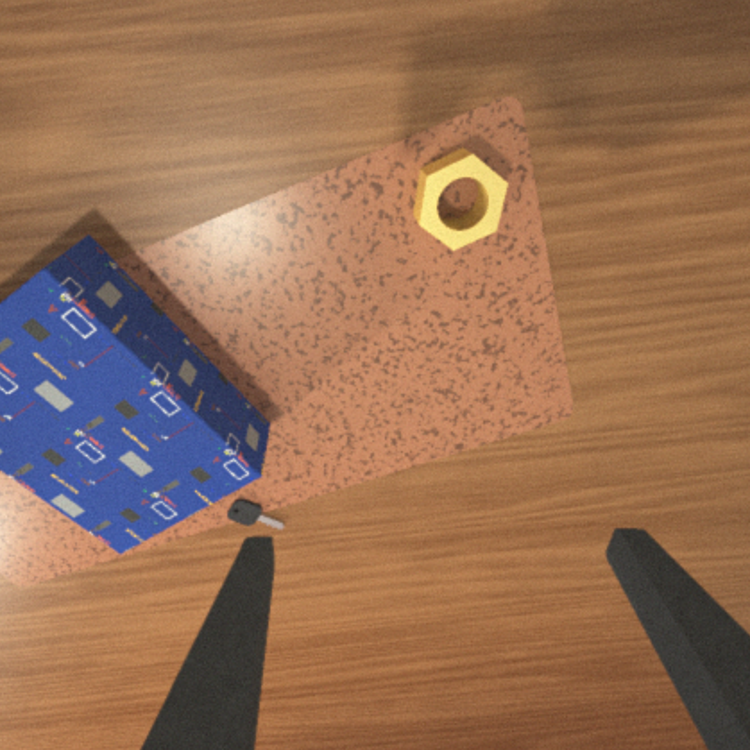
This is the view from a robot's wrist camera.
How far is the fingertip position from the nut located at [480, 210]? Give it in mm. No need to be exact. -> 189
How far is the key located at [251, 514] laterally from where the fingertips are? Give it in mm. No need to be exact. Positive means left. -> +87
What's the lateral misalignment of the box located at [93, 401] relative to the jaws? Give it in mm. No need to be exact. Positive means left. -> +146
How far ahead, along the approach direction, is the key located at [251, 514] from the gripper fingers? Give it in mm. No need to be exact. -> 188
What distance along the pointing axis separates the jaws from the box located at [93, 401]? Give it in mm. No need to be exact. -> 139
